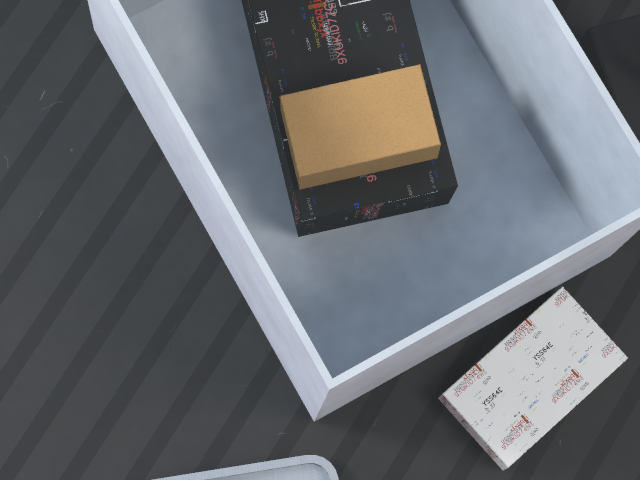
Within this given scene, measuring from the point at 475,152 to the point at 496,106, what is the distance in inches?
1.85

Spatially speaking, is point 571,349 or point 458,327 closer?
point 458,327

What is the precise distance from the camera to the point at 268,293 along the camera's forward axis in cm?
132.3

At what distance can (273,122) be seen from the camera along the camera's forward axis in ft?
4.950

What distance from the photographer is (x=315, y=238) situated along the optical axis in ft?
4.978

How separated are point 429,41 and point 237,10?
0.572 ft

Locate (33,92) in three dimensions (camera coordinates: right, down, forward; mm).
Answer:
(-253, -130, 1534)

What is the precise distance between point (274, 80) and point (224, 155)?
0.093m

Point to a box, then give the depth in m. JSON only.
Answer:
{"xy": [533, 378], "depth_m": 1.474}

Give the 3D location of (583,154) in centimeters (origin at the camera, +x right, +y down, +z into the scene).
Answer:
(21.8, -7.1, 144.1)

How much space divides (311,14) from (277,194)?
0.525 feet

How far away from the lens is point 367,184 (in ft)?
4.793

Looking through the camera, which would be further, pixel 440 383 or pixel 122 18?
pixel 440 383

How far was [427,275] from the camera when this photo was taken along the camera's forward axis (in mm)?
1516

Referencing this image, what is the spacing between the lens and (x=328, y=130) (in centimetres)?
142.0

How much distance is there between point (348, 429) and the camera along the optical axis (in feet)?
4.879

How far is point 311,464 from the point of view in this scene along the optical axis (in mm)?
1476

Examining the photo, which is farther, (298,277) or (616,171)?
(298,277)
